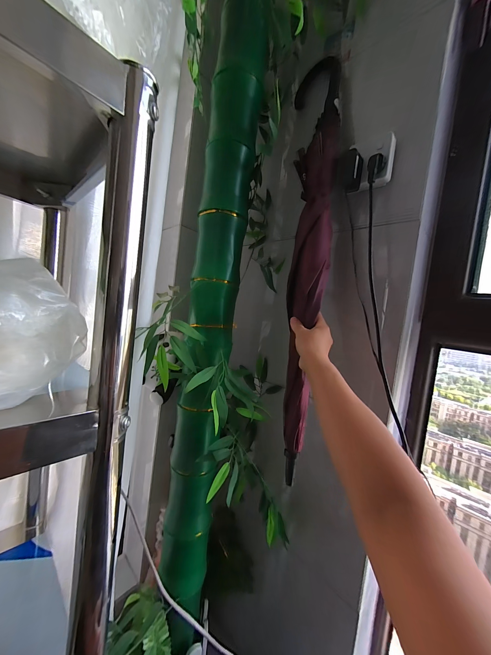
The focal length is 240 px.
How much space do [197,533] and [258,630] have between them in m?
0.457

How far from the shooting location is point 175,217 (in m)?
0.736

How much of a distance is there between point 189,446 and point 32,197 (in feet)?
1.930

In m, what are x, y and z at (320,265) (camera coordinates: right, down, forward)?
(0.142, -0.117, 0.452)

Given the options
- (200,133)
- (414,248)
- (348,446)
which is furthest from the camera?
(200,133)

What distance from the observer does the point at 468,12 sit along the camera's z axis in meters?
0.480

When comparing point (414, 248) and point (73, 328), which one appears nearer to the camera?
point (73, 328)

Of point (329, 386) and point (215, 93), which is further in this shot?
point (215, 93)

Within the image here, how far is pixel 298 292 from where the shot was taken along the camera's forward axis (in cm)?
47.4

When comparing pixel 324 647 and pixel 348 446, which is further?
pixel 324 647

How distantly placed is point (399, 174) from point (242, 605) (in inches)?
50.99

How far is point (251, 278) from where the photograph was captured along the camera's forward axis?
79.6 centimetres

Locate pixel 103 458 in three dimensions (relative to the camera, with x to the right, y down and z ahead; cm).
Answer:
(-13.8, 12.7, 23.3)

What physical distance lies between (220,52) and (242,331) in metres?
0.689

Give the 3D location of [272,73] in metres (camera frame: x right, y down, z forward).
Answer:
(0.077, -0.713, 0.675)

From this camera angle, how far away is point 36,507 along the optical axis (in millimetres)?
482

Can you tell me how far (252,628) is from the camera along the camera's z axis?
0.737m

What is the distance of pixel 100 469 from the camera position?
23.3cm

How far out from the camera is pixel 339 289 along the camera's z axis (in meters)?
0.666

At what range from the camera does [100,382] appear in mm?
229

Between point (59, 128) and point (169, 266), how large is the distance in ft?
1.283

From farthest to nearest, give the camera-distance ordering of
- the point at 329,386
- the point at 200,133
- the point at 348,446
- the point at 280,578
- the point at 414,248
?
the point at 280,578, the point at 200,133, the point at 414,248, the point at 329,386, the point at 348,446

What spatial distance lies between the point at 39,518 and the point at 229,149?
870mm
